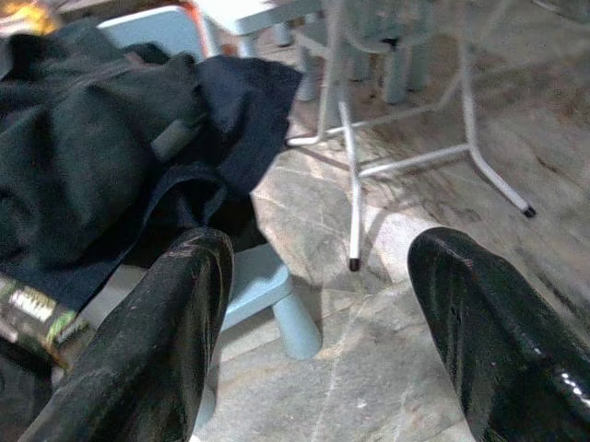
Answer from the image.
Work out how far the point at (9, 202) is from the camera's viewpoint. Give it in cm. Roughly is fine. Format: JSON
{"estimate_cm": 25}
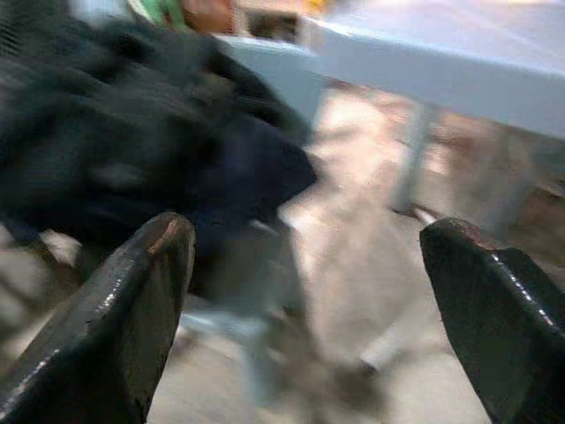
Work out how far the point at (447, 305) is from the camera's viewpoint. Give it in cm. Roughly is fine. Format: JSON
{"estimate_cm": 9}
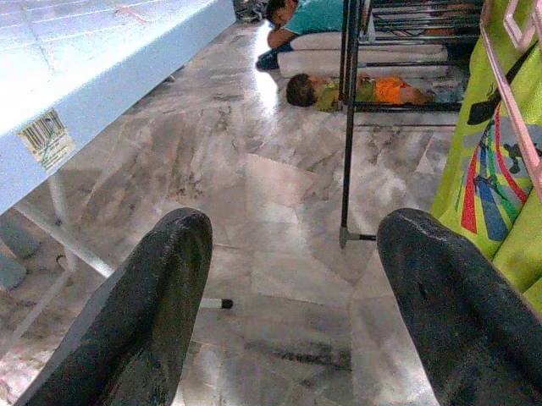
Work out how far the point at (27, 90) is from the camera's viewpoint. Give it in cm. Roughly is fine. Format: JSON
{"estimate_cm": 26}
